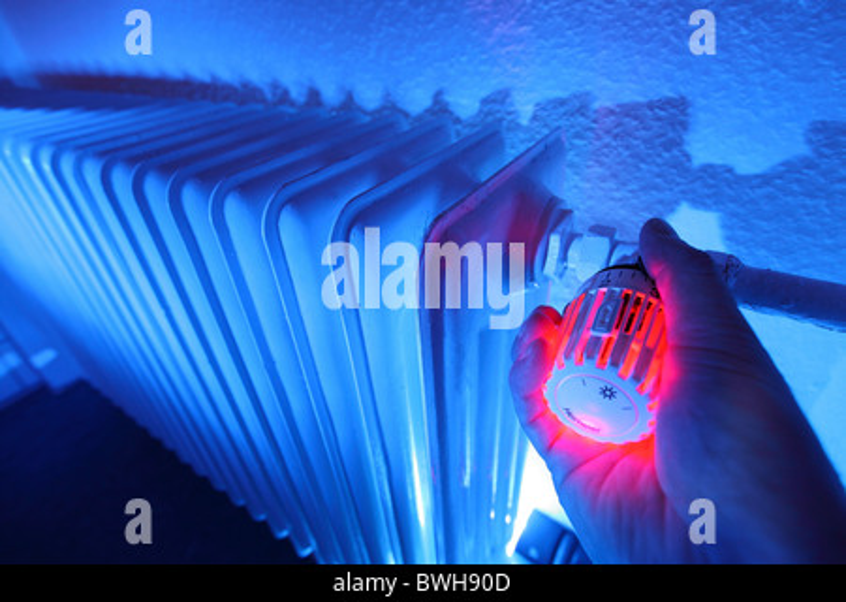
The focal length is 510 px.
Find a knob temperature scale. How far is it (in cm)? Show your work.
Pixel: (610, 356)
Endpoints: (598, 439), (623, 266)
Span in pixels = sqrt((623 - 598)^2 + (439 - 266)^2) = 175 px
Physical span ≈ 7.0 cm
Distance from the camera = focal length * physical span / span in pixels = 510 * 7.0 / 175 = 20.4 cm
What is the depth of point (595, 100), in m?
0.29
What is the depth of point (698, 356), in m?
0.20
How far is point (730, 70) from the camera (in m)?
0.25
